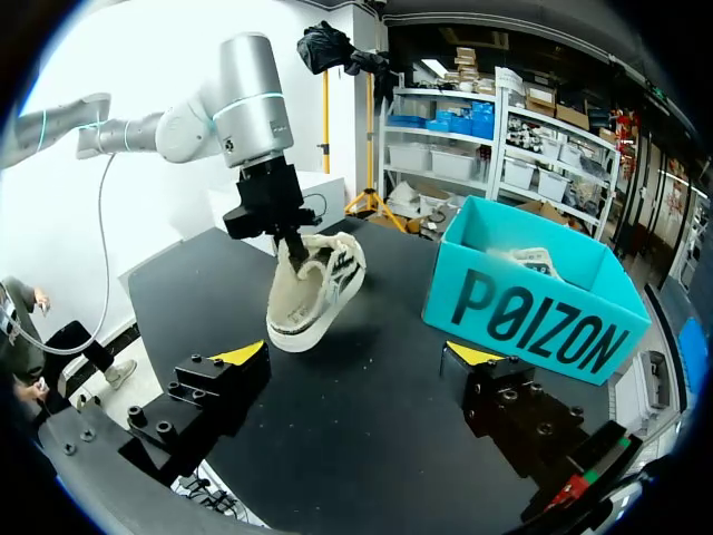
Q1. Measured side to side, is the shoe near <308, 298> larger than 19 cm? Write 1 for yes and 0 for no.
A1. 0

